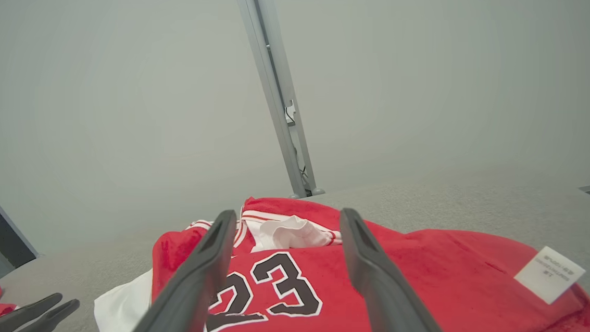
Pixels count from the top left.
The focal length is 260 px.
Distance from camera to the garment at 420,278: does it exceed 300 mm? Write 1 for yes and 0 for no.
0
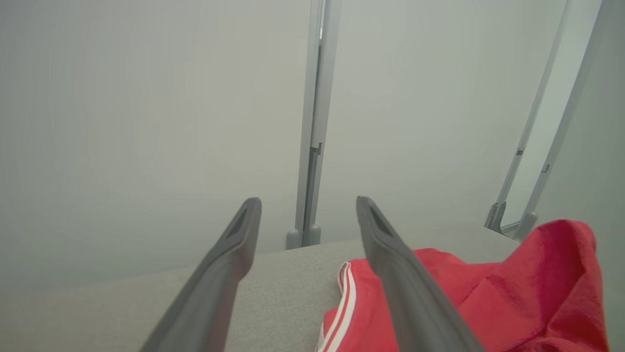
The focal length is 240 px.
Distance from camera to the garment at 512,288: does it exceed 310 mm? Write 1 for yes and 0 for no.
0
